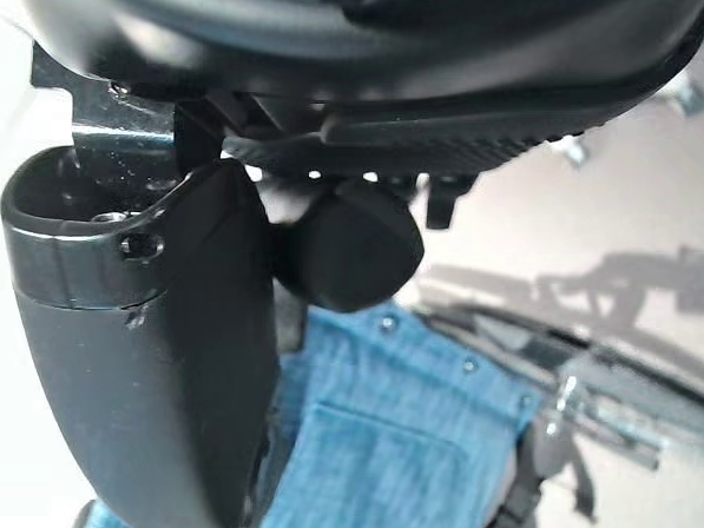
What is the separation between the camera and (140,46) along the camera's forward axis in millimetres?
49

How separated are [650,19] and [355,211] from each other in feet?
0.19

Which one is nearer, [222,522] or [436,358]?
[222,522]

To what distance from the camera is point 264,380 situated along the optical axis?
0.08 meters

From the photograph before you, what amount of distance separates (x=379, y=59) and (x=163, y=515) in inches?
3.59

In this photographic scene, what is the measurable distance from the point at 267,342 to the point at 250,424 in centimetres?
1.8

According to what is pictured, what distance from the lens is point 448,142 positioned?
0.206 ft

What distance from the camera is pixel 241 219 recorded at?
0.229ft

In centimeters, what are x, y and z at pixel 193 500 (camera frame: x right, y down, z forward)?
(-3.1, 4.7, 6.9)

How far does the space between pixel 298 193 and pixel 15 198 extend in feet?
0.17

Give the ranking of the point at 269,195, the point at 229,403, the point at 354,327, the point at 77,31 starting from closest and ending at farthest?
1. the point at 77,31
2. the point at 229,403
3. the point at 269,195
4. the point at 354,327

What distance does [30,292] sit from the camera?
0.05 metres

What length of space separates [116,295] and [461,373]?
1.219 ft

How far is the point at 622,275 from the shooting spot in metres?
0.73

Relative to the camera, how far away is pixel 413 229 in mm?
95

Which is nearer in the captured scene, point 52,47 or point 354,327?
point 52,47

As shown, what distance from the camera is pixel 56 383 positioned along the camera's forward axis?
60 millimetres

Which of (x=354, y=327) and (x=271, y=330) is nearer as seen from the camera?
(x=271, y=330)

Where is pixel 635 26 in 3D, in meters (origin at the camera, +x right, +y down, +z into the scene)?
(0.036, -0.030, 0.046)

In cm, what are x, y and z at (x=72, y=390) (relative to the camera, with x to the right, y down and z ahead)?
(-4.8, 2.2, 6.0)

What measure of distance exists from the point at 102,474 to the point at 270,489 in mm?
50

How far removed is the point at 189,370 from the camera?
0.06 m

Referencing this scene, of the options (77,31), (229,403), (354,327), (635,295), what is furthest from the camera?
(635,295)
